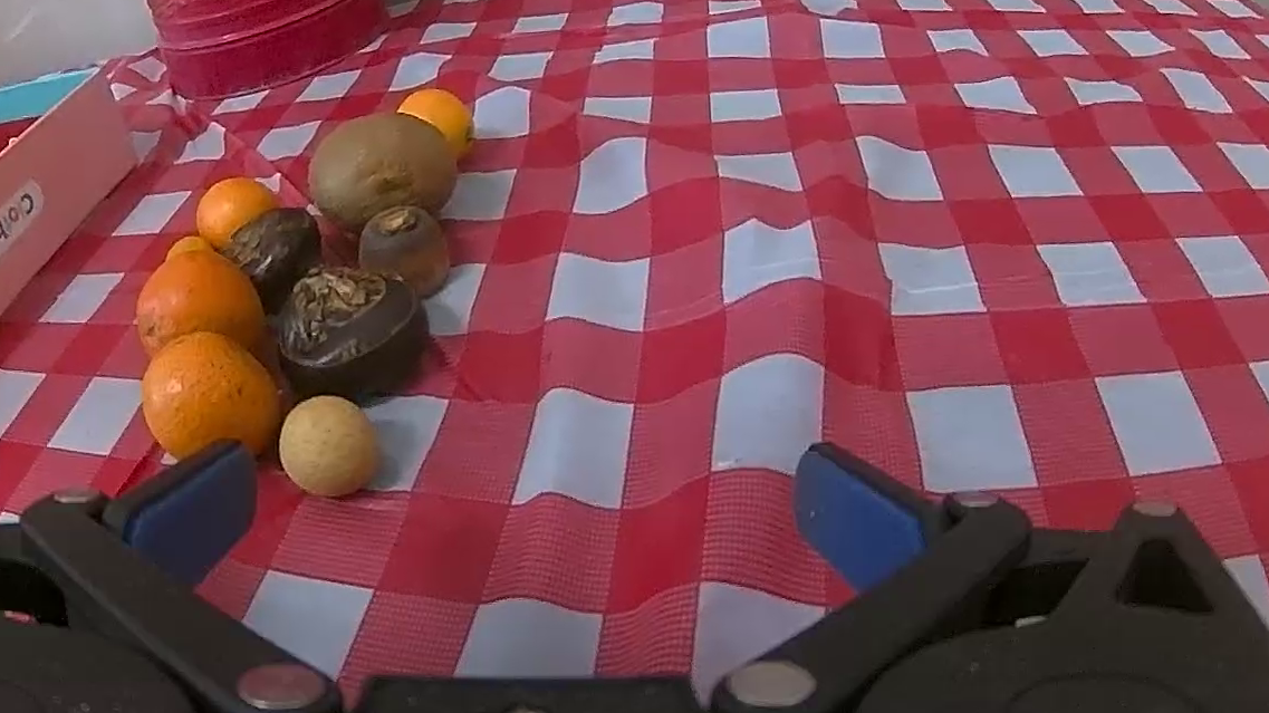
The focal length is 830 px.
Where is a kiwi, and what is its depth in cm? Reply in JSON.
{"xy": [380, 162], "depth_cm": 28.9}
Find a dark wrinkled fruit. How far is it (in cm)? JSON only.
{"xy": [348, 328], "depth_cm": 23.6}
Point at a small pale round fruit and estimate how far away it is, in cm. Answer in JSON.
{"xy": [329, 453], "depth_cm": 20.6}
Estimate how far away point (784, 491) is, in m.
0.177
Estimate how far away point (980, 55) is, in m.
0.360
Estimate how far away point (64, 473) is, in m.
0.236
